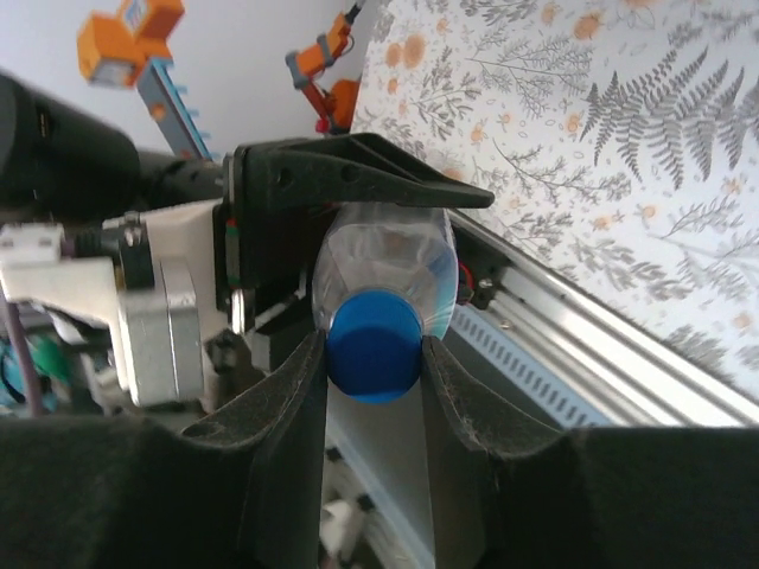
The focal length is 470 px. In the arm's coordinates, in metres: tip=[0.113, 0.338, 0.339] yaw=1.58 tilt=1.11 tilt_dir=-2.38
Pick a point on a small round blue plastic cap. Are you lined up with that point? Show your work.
Small round blue plastic cap: at (374, 338)
Spot straight below the gripper: (743, 269)
Offset right in the image ≈ 0.011 m (as if seen from straight overhead; perspective puts the point's pixel left of the landing spot)
Offset up in the image ≈ 0.005 m (as if seen from straight overhead; perspective puts the point's pixel below the landing spot)
Image right, in the arm's axes = (cos(yaw), sin(yaw)) = (cos(1.58), sin(1.58)) = (-0.009, 1.000)
Image up, in the arm's axes = (-sin(yaw), cos(yaw)) = (-1.000, -0.009)
Move = offset right * image right + offset up * image up = 0.011 * (-0.009, 1.000) + 0.005 * (-1.000, -0.009) = (-0.005, 0.011) m
Target = tip + move = (0.113, 0.338) + (-0.005, 0.011) = (0.108, 0.349) m
Distance to move = sqrt((-0.005)^2 + 0.011^2) = 0.012 m
Lined up (within 0.02 m)? 0.012 < 0.02, so yes
